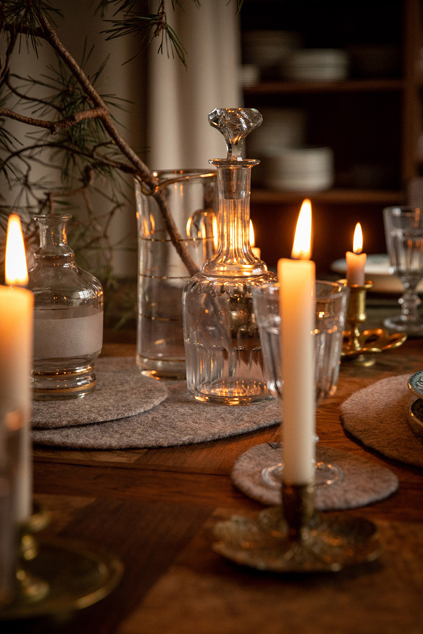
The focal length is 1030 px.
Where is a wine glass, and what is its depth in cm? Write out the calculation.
Pixel: (323, 354)
Opposite edges: (317, 280), (317, 483)
Apparent size = 483 - 280 = 203 px
Actual size ≈ 15.7 cm
Distance from the camera = focal length · actual size / apparent size = 1030 · 15.7 / 203 = 79.7 cm
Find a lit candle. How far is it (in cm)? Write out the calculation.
Pixel: (298, 356)
Opposite edges: (298, 483), (306, 199)
Apparent size = √((306 - 298)² + (483 - 199)²) = 284 px
Actual size ≈ 18.4 cm
Distance from the camera = focal length · actual size / apparent size = 1030 · 18.4 / 284 = 66.7 cm
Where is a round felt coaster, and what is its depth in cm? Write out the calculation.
Pixel: (165, 424)
Opposite edges: (34, 440), (279, 410)
Apparent size = √((279 - 34)² + (440 - 410)²) = 247 px
Actual size ≈ 22.0 cm
Distance from the camera = focal length · actual size / apparent size = 1030 · 22.0 / 247 = 91.7 cm
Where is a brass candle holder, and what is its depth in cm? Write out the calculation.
Pixel: (297, 537)
Opposite edges: (214, 534), (378, 539)
Apparent size = √((378 - 214)² + (539 - 534)²) = 164 px
Actual size ≈ 10.8 cm
Distance from the camera = focal length · actual size / apparent size = 1030 · 10.8 / 164 = 67.8 cm
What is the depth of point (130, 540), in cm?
71.5
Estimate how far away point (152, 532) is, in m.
0.727
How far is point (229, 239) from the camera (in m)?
0.990
